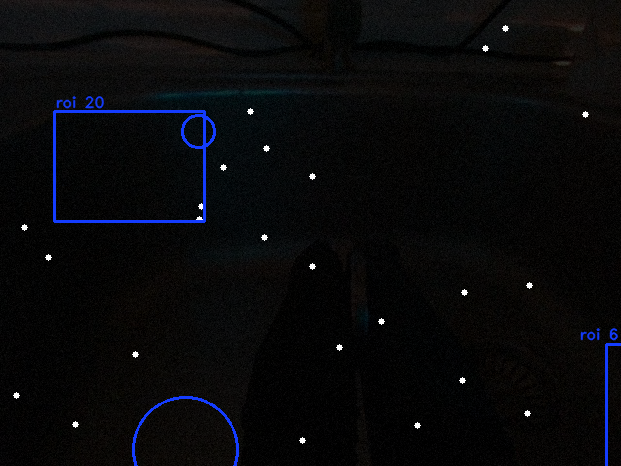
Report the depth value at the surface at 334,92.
31.1 centimeters
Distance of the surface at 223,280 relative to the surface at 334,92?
18.8 centimeters
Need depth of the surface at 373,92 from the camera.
31.9 centimeters
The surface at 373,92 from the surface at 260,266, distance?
18.2 centimeters
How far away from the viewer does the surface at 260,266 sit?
37.0 centimeters
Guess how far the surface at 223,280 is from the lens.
35.8 centimeters
